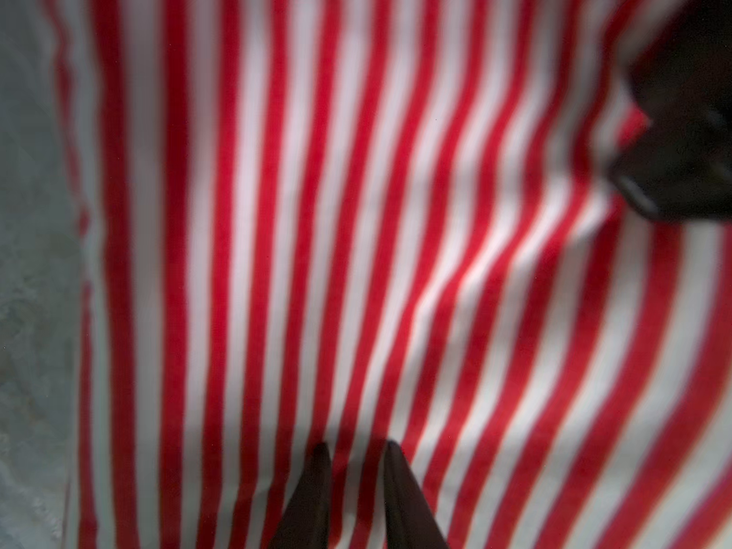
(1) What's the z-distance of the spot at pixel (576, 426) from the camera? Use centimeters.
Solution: 9.4 centimeters
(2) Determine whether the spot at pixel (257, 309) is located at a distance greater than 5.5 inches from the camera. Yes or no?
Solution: No
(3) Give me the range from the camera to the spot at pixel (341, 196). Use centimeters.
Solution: 7.7 centimeters
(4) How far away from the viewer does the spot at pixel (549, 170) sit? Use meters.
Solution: 0.074 meters
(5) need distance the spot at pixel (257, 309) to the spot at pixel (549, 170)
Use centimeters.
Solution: 8.0 centimeters
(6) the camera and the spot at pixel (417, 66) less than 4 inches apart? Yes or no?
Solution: Yes
